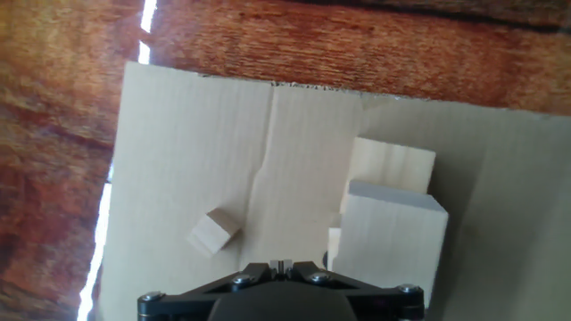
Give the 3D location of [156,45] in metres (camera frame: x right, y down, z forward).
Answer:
(-0.127, -0.108, 0.391)

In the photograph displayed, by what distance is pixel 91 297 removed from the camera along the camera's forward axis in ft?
1.385

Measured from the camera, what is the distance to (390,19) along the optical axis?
354 mm

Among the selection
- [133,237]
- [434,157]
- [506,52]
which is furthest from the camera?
[133,237]

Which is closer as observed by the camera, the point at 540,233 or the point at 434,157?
the point at 434,157

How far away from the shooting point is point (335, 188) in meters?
0.366

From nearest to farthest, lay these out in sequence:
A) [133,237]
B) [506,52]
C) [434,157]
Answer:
[434,157]
[506,52]
[133,237]

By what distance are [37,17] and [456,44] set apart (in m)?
0.406

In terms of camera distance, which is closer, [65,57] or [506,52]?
[506,52]

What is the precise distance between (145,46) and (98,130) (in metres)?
0.098

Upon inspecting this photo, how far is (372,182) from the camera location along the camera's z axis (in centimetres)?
30.1

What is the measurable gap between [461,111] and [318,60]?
0.132 m

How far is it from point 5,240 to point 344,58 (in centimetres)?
40.7

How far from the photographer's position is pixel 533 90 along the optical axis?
0.339m

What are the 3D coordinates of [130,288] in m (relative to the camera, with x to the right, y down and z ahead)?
(-0.159, 0.133, 0.409)

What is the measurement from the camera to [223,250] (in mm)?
388

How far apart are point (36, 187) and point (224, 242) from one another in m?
0.225

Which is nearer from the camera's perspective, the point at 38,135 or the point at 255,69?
the point at 255,69

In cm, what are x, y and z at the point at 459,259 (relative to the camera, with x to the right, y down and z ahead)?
(15.0, 8.9, 35.3)

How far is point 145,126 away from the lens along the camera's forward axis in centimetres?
39.3

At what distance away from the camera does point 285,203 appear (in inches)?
14.76

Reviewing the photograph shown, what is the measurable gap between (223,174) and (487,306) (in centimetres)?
26.3

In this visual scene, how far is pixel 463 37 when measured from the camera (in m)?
0.345
